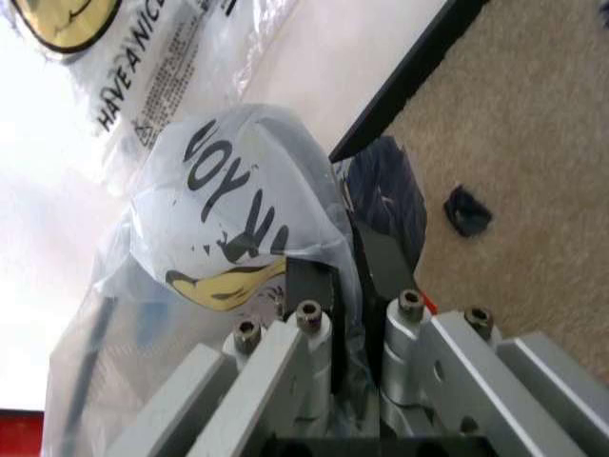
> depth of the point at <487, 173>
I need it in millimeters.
370mm
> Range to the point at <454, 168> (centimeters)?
40.2cm
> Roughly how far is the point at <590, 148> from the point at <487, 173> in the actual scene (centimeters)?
9.2cm
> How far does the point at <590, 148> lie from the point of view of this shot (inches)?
11.9in
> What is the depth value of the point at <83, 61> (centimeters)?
31.3cm
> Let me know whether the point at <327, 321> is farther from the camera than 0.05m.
yes
